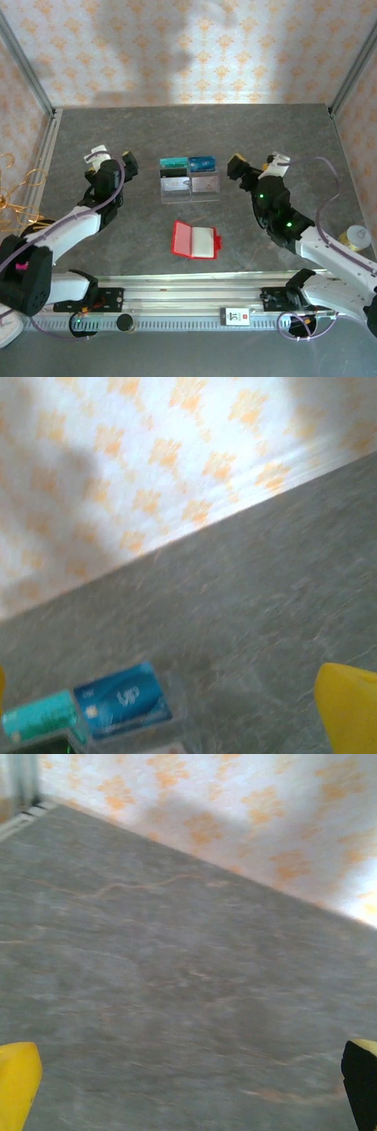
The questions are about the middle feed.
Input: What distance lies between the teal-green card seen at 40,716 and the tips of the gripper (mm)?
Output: 269 mm.
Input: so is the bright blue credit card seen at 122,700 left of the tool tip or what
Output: Yes.
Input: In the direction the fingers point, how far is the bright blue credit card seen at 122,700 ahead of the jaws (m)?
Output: 0.127 m.
